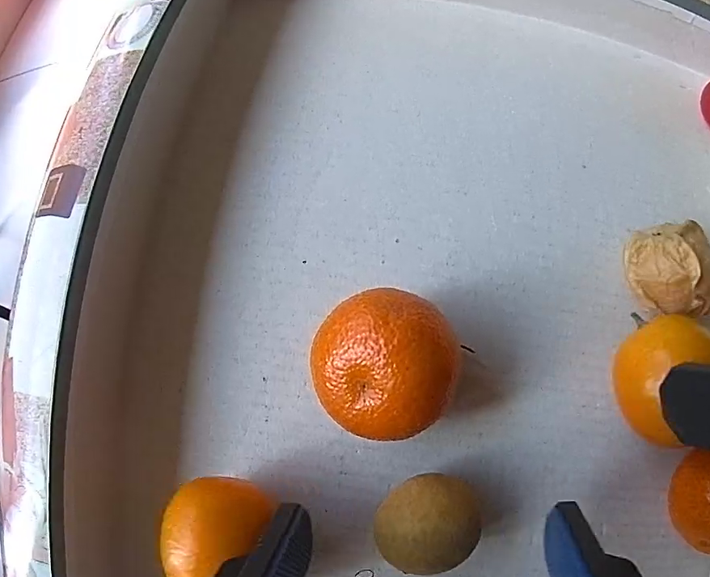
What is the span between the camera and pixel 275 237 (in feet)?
0.48

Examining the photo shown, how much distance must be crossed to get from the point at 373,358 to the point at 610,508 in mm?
88

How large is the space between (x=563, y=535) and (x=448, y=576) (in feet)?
0.15

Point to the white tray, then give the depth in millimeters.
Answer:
[439, 103], 154 millimeters

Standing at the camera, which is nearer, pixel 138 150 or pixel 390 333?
pixel 390 333

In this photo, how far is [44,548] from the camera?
0.433 ft

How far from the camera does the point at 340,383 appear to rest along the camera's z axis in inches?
4.30

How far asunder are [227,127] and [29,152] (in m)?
0.10

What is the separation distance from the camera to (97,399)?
0.419 ft

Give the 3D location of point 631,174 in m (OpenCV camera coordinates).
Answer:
(0.089, -0.042, 0.145)

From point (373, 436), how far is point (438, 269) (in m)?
0.05

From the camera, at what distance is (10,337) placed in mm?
155

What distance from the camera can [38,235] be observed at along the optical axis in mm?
158

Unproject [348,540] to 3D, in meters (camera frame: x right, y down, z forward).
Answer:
(-0.003, 0.070, 0.126)

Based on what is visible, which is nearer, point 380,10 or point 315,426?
point 315,426

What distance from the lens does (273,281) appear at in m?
0.14

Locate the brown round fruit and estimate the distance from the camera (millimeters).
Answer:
[428,522], 106 millimeters

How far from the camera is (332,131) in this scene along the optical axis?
0.15 m

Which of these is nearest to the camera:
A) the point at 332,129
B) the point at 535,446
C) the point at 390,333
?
the point at 390,333
